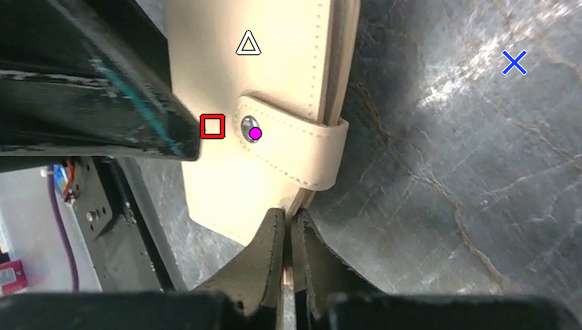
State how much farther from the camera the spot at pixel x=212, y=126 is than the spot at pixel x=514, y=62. 4.5cm
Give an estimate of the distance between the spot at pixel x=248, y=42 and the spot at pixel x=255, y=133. 3.0cm
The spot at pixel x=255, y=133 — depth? 14.5cm
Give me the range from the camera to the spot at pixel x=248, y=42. 13.9cm
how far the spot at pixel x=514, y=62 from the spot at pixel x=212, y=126 10.6cm
